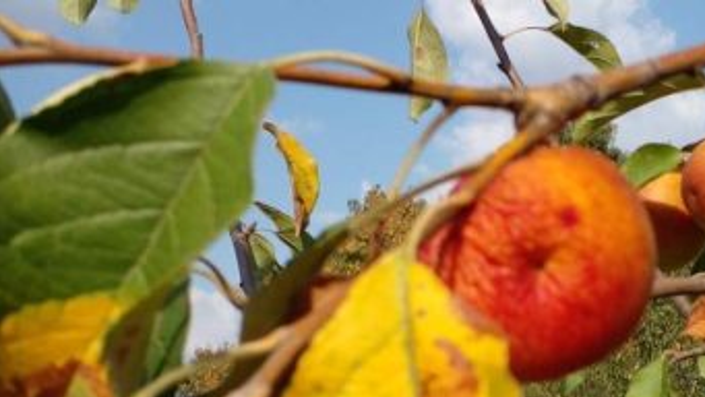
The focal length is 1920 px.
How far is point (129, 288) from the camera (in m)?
0.63
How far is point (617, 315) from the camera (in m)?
0.65
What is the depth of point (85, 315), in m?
0.63
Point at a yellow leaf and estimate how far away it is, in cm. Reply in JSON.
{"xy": [298, 174], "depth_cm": 86.4}
